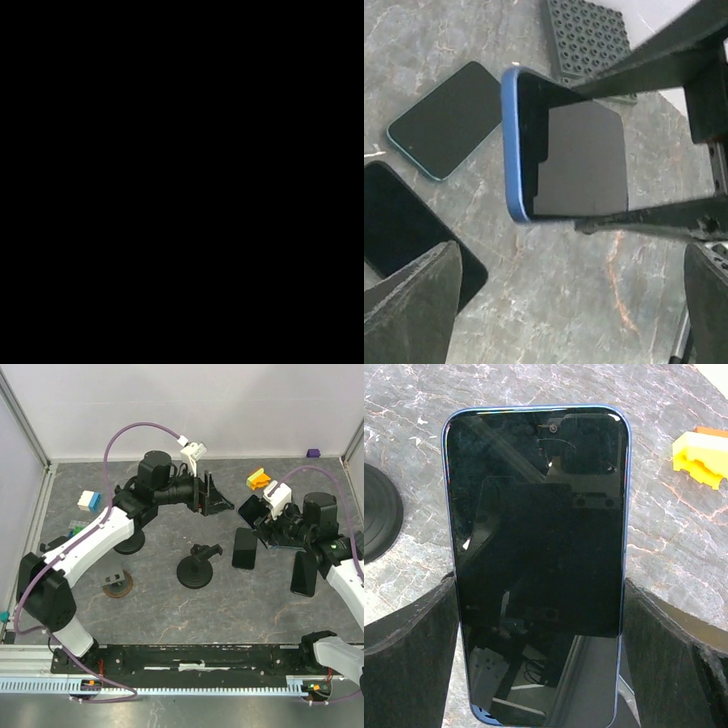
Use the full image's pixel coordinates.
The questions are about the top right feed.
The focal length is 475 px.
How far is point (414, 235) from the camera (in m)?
0.41
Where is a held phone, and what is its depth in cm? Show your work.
Position in the image: (562, 160)
Endpoints: (560, 85), (568, 220)
Apparent size = sqrt((568 - 560)**2 + (220 - 85)**2) = 135 px
True size ~ 6.8 cm
Depth = focal length * true size / apparent size = 475 * 6.8 / 135 = 23.9 cm
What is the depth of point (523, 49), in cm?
57.0
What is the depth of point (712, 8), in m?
0.21
